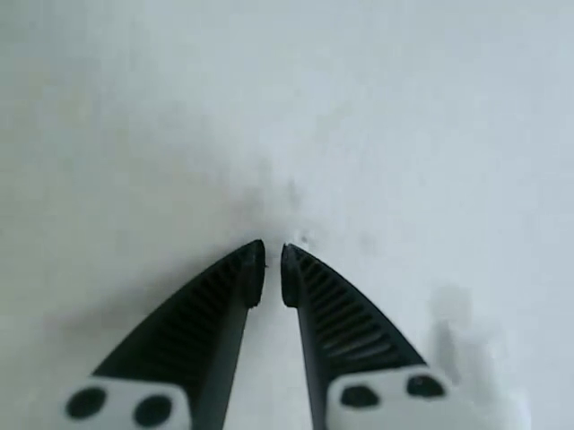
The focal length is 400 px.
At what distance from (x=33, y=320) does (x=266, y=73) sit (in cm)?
10.6

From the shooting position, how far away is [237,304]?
0.110 m

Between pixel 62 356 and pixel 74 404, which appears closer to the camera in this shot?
pixel 74 404

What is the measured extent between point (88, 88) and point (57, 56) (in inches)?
0.46

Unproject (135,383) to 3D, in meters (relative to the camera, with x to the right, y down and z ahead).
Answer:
(-0.031, 0.033, 0.078)

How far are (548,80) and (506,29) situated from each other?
3.3 cm

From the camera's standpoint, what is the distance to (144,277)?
128mm

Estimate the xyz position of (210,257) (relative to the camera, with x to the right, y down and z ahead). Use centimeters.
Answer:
(-2.8, 1.4, 13.4)

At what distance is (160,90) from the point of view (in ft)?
0.420

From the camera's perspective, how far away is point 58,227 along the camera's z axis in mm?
120

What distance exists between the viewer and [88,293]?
0.402ft

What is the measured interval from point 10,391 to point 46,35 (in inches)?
4.09

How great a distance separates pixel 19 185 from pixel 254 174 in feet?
0.227

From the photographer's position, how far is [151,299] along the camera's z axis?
12.8 cm

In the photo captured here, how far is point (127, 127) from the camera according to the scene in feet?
0.410

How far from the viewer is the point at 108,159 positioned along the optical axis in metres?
0.124

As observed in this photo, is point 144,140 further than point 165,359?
Yes

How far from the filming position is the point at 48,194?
11.9cm

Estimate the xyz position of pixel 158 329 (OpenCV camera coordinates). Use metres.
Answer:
(-0.032, 0.027, 0.095)

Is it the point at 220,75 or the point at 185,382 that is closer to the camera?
the point at 185,382

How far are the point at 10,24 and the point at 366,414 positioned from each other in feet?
0.449
